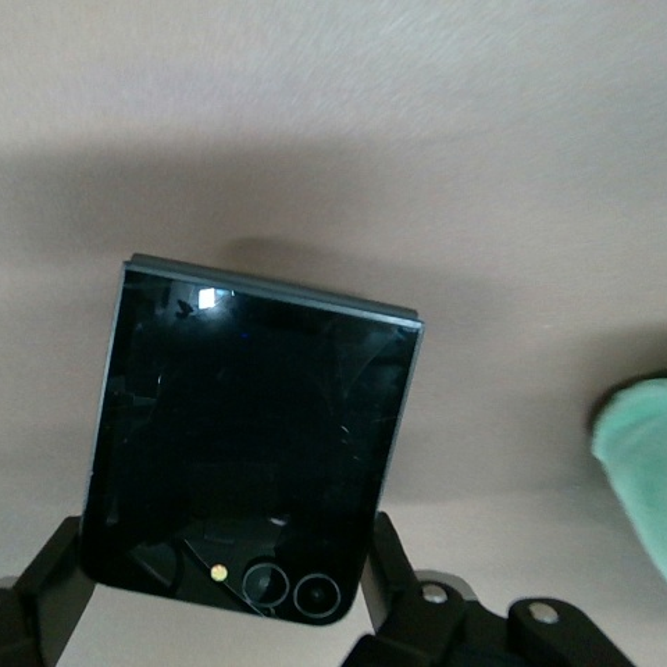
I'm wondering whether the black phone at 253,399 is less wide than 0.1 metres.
yes
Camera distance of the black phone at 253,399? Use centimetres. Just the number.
13
